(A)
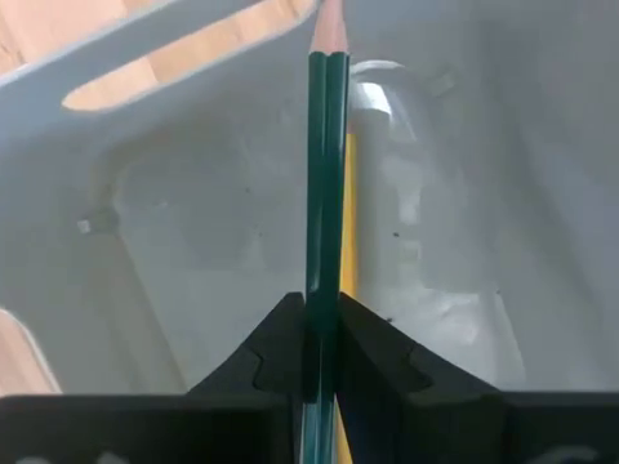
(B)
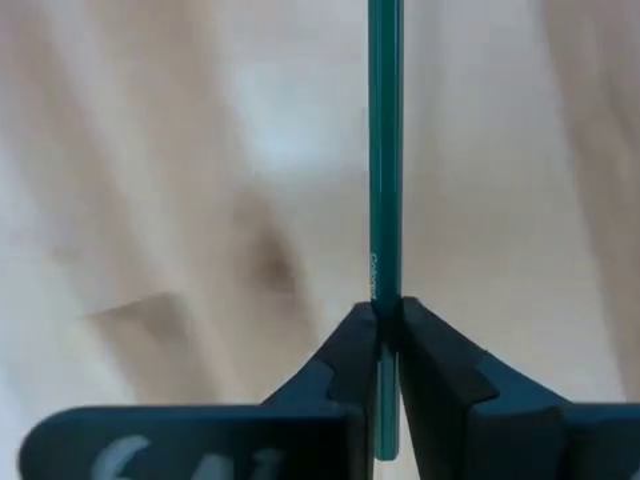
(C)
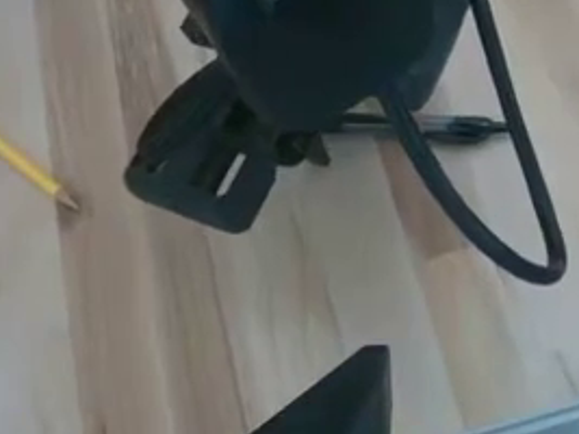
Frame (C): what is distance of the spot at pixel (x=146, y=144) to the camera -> 29.6 centimetres
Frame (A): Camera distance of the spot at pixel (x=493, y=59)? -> 14.2 centimetres
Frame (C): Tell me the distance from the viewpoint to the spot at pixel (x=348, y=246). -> 35.8 centimetres
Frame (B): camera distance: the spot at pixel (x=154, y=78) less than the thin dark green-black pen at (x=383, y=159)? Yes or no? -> no
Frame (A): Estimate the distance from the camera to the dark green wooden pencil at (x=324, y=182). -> 8.5 centimetres
